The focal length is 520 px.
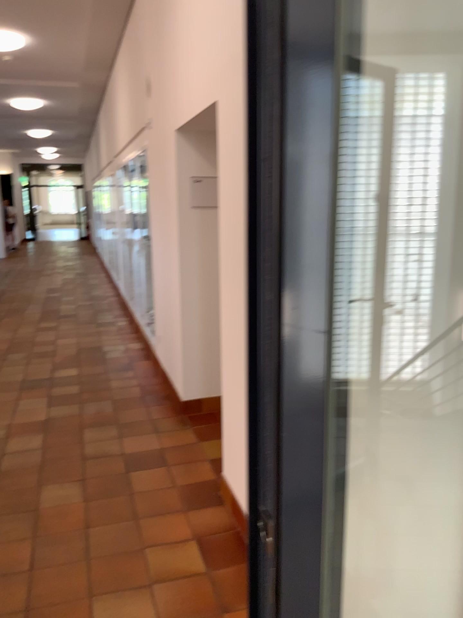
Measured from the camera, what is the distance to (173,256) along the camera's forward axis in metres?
3.77

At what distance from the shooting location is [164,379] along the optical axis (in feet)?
15.3

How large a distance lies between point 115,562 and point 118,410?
1739 millimetres

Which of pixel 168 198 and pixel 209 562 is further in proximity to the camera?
pixel 168 198

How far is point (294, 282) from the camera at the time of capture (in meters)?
0.65

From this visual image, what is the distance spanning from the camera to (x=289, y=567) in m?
0.61

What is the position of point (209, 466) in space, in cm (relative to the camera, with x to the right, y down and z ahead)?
(-13, 101, 320)

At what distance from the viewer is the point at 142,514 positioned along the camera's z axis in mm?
2730

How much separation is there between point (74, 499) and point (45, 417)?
1.22 metres

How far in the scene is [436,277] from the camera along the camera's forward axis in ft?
3.52

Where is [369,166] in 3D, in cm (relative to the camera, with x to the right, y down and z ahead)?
(31, -31, 117)

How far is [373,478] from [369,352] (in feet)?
1.36

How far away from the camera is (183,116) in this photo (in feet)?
9.68

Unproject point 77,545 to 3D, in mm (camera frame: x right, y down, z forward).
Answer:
(-736, 1168, 2484)

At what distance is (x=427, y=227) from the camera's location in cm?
111

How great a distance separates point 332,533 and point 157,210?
3577 millimetres

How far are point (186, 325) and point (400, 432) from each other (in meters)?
2.70

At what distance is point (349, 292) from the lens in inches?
47.8

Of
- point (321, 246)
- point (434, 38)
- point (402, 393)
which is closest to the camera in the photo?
point (321, 246)

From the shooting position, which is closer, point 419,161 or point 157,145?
point 419,161

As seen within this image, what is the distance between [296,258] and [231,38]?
5.62ft

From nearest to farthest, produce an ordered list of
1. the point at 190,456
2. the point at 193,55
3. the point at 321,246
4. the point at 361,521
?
the point at 321,246 → the point at 361,521 → the point at 193,55 → the point at 190,456

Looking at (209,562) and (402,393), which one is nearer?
(402,393)
